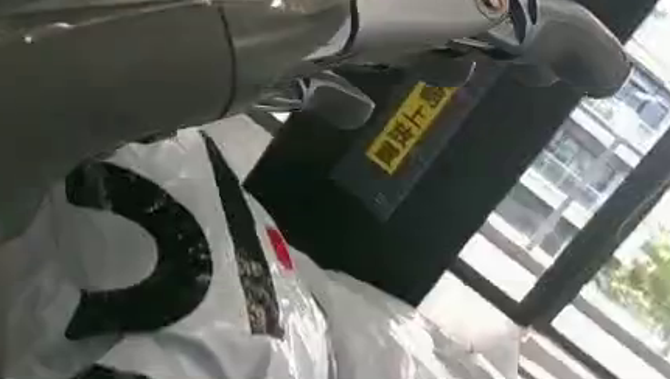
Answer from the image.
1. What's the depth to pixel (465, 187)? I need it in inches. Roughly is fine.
18 inches
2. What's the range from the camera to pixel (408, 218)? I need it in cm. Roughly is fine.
46 centimetres
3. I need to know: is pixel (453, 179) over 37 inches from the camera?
no
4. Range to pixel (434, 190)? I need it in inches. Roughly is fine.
18 inches
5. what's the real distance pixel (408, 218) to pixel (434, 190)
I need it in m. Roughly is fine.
0.03 metres
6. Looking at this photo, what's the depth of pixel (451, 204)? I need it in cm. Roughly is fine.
45 centimetres
